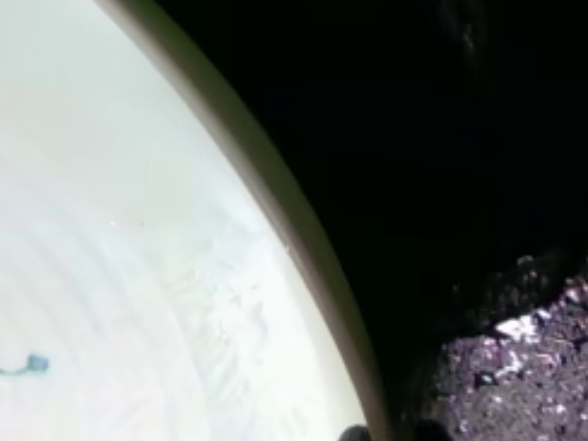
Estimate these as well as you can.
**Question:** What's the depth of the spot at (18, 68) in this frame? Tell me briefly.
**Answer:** The spot at (18, 68) sits 4.0 in from the camera.

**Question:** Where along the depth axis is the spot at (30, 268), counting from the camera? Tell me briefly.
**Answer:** From where the picture was taken, the spot at (30, 268) is about 4.5 in away.

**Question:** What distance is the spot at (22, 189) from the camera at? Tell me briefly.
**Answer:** From the lens, the spot at (22, 189) is about 4.3 in away.

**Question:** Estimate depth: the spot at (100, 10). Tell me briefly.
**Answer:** The depth of the spot at (100, 10) is 3.7 in.

